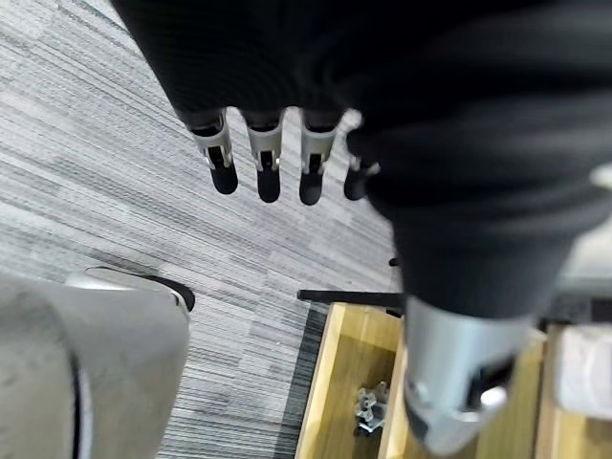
Quick one: depth of the surface at (x=191, y=200)?

59.8 cm

I want to know how far the surface at (x=240, y=200) is from the surface at (x=191, y=200).

10.0 cm

does the surface at (x=268, y=284) sit further than 150 cm away from the lens
Answer yes or no.

no

depth of the surface at (x=369, y=228)

84.3 cm

Estimate how far from the lens the surface at (x=240, y=200) is.

65.2 cm

In the actual world, the surface at (x=266, y=268) is how far from the surface at (x=269, y=40)?

62.5 cm

